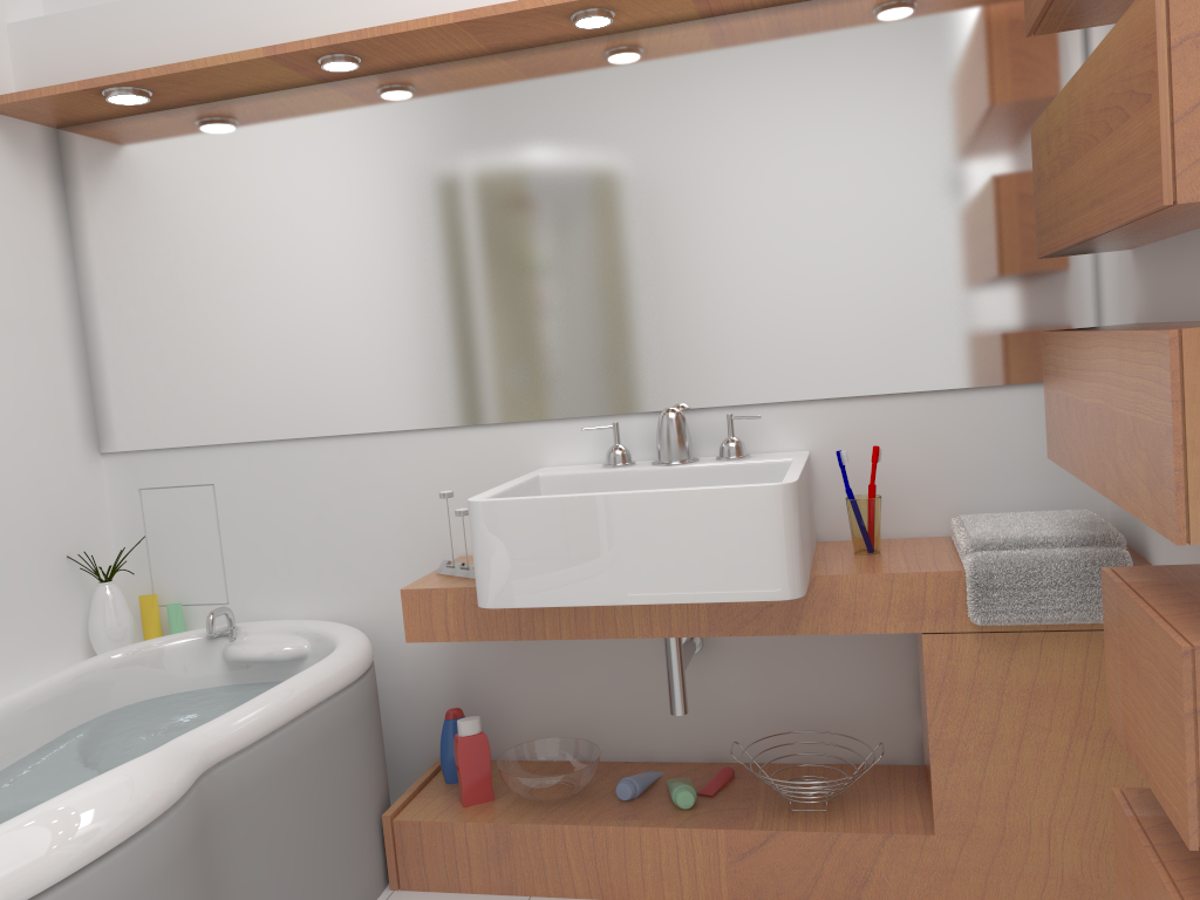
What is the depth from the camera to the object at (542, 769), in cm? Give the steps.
Edges: (497, 766), (597, 766)
Real span parallel to the image plane ≈ 23.6 cm
Span in the image = 597 - 497 = 100 px
Focal length ≈ 1040 px
Distance = focal length * real span / span in the image = 1040 * 23.6 / 100 = 245.4 cm
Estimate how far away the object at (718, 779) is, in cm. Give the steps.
Edges: (700, 796), (732, 768)
Real span parallel to the image plane ≈ 9.8 cm
Span in the image = sqrt((732 - 700)^2 + (796 - 768)^2) = 43 px
Distance = focal length * real span / span in the image = 1040 * 9.8 / 43 = 237.0 cm
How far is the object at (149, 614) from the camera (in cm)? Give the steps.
Edges: (147, 594), (153, 638)
Real span parallel to the image plane ≈ 12.3 cm
Span in the image = sqrt((153 - 147)^2 + (638 - 594)^2) = 44 px
Distance = focal length * real span / span in the image = 1040 * 12.3 / 44 = 290.7 cm
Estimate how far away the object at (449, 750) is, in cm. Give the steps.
Edges: (454, 707), (447, 783)
Real span parallel to the image plane ≈ 18.9 cm
Span in the image = sqrt((454 - 447)^2 + (783 - 707)^2) = 76 px
Distance = focal length * real span / span in the image = 1040 * 18.9 / 76 = 258.6 cm
